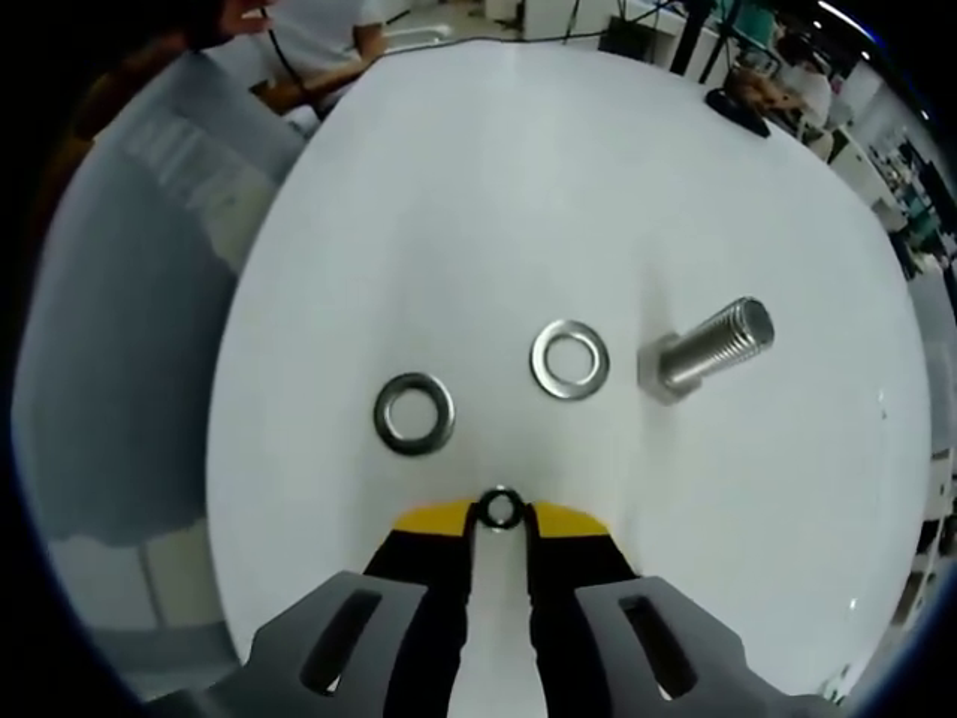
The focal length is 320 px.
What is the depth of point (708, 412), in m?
0.129
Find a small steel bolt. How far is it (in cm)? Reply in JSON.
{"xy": [736, 335], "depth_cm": 7.5}
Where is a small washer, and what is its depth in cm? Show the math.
Location: (423, 382)
Edge pixels: (414, 373), (414, 455)
Size in pixels = 455 - 373 = 82 px
Actual size: about 3.5 cm
Distance = focal length * actual size / size in pixels = 320 * 3.5 / 82 = 13.7 cm
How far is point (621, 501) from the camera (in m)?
0.121
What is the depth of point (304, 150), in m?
0.185
